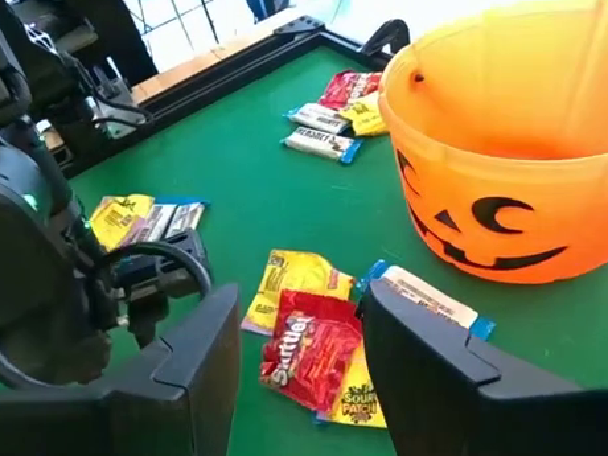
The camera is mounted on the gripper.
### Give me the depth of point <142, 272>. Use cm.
~27.1 centimeters

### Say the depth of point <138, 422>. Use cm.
~3.8 centimeters

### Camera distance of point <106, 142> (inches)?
~21.9 inches

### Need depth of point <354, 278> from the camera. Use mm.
~344 millimeters

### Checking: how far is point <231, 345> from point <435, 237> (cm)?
~24.5 centimeters

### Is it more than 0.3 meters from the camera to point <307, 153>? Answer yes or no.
yes

